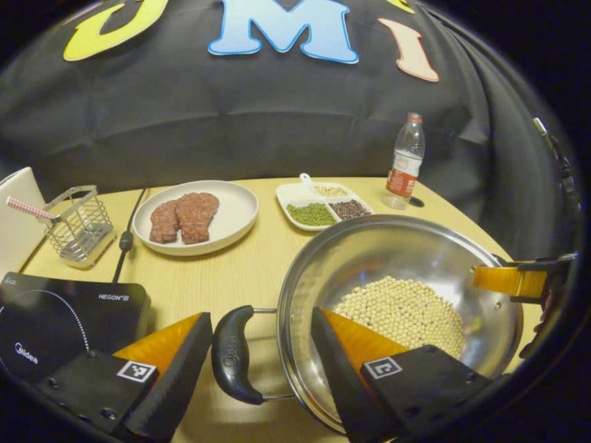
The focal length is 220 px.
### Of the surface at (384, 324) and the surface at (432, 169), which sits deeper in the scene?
the surface at (432, 169)

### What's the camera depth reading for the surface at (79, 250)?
approx. 7.5 inches

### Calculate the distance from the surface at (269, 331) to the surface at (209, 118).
approx. 18.4 inches

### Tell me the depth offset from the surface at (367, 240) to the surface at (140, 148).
approx. 5.5 inches

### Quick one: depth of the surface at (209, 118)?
approx. 15.6 inches

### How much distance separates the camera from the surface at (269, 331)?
approx. 7.7 inches

